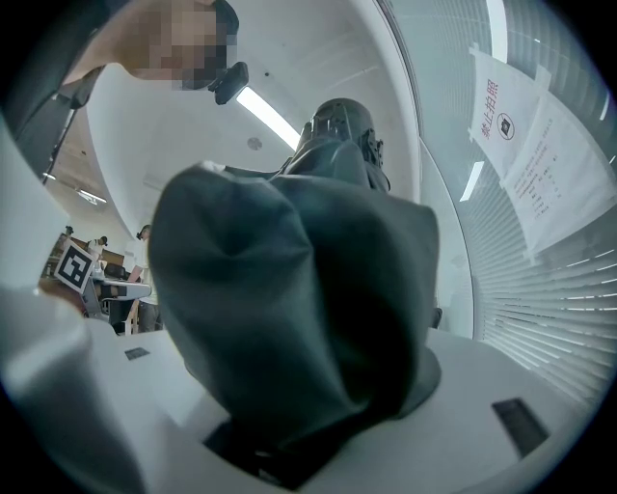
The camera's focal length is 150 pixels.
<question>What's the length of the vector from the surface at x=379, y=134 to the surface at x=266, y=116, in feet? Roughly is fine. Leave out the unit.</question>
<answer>6</answer>
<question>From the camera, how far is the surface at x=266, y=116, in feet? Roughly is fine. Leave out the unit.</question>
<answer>4</answer>
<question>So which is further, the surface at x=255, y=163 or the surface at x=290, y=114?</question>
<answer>surface at x=255, y=163</answer>
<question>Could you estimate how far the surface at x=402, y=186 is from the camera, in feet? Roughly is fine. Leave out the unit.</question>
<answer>10</answer>
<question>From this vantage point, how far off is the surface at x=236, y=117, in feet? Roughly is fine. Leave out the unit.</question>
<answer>6</answer>
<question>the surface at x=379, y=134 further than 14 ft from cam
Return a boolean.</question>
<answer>false</answer>
